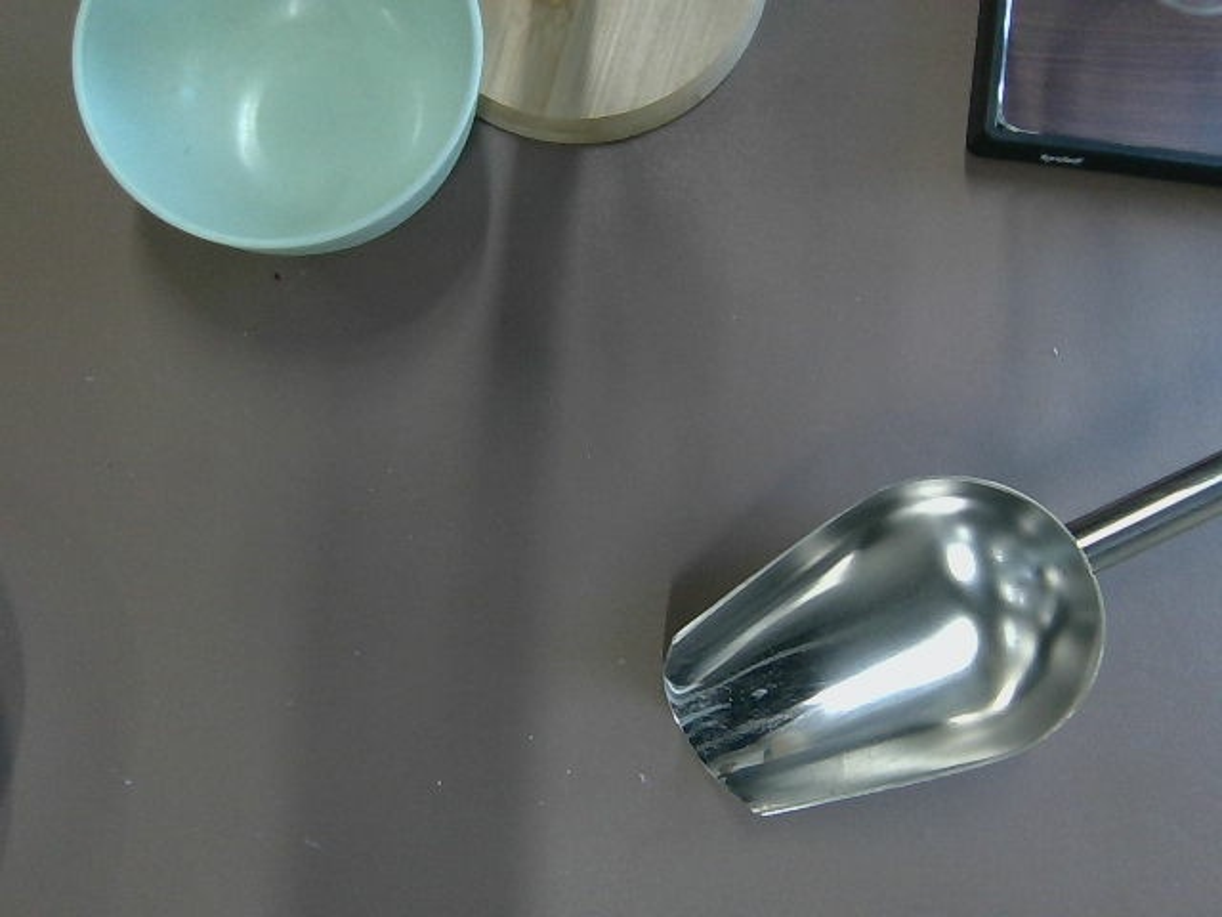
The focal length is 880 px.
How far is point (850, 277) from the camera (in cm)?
33.9
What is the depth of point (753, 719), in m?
0.314
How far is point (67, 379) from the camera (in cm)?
33.5
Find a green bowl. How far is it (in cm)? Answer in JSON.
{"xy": [277, 111], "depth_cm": 33.6}
